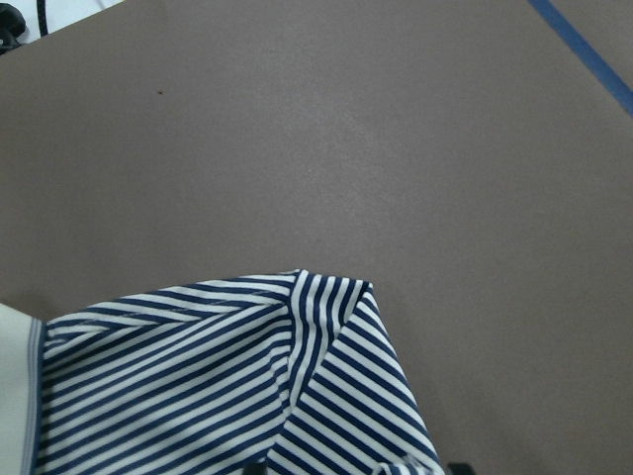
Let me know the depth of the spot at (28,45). 28.0 centimetres
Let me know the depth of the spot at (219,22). 27.5 centimetres
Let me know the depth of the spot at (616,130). 23.2 centimetres
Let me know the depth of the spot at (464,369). 19.8 centimetres
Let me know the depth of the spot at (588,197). 22.1 centimetres
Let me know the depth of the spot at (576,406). 19.0 centimetres
